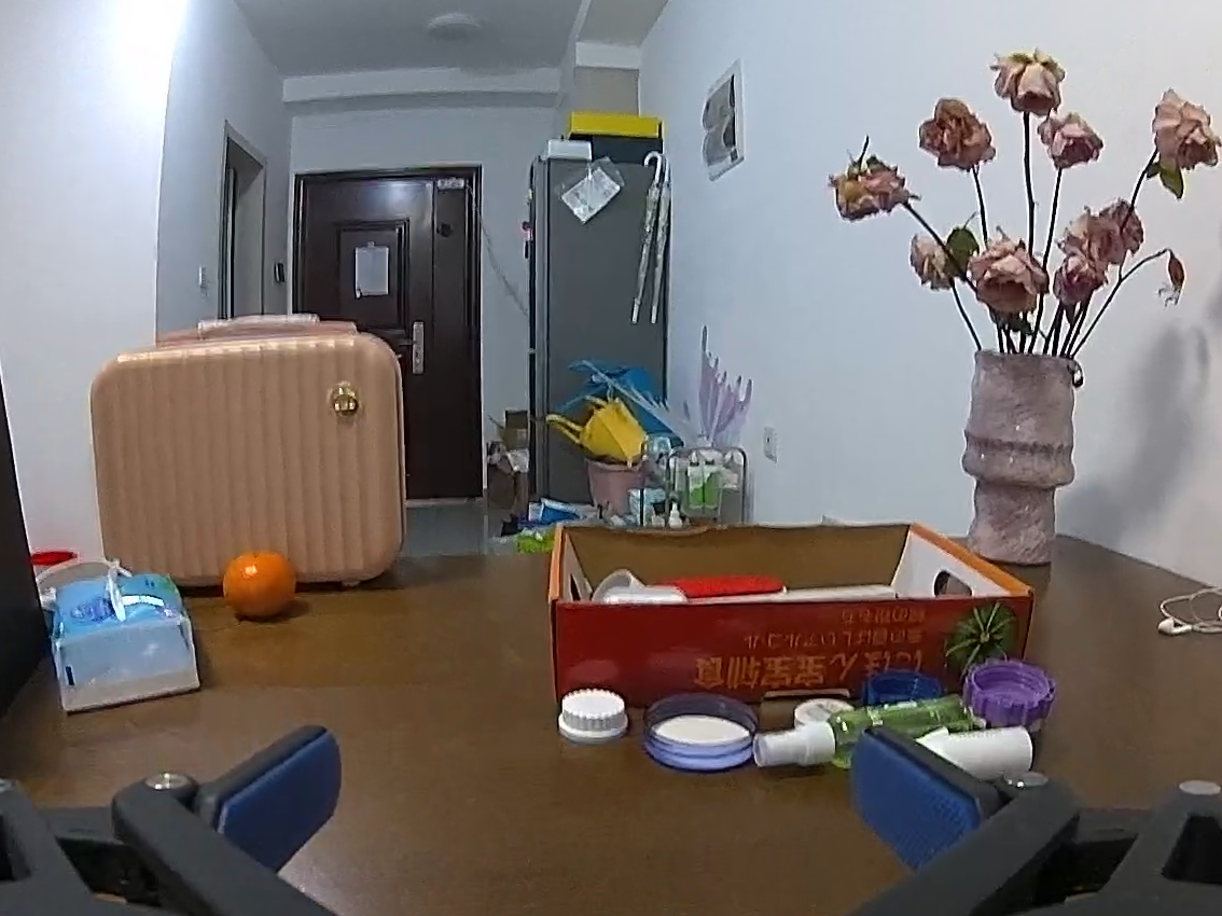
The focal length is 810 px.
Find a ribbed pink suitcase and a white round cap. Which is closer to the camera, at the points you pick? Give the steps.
Ribbed pink suitcase: pixel (234, 440), depth: about 69.0 cm
White round cap: pixel (593, 717), depth: about 46.4 cm
Comparison: 46.4 < 69.0
Closer: white round cap
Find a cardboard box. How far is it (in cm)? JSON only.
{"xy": [731, 649], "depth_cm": 50.0}
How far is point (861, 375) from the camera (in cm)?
169.8
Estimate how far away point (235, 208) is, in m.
3.782
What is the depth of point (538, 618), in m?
0.677
